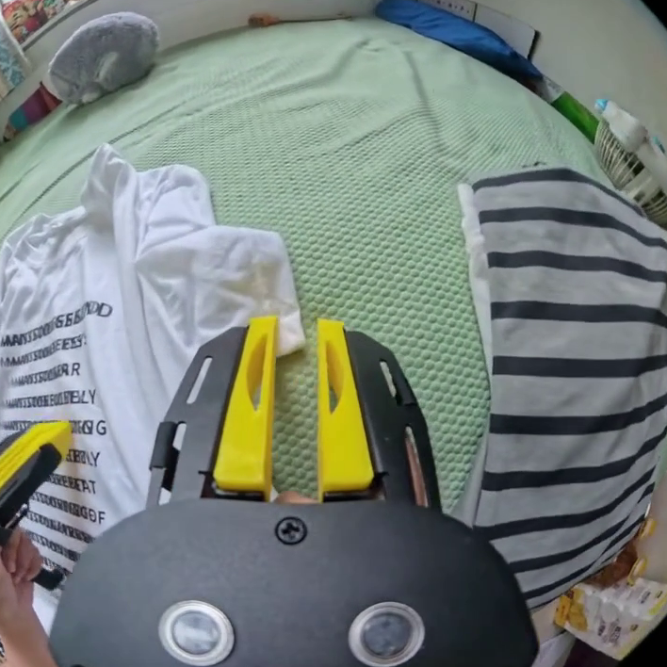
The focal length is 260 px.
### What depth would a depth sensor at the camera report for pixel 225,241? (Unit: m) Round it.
0.15

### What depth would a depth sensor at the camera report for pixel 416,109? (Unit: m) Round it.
0.25

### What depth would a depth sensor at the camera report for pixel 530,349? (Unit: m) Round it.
0.13

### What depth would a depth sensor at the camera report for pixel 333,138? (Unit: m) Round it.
0.22

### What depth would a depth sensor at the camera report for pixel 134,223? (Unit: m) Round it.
0.17

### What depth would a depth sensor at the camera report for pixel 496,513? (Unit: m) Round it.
0.12

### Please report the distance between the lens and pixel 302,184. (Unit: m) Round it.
0.20

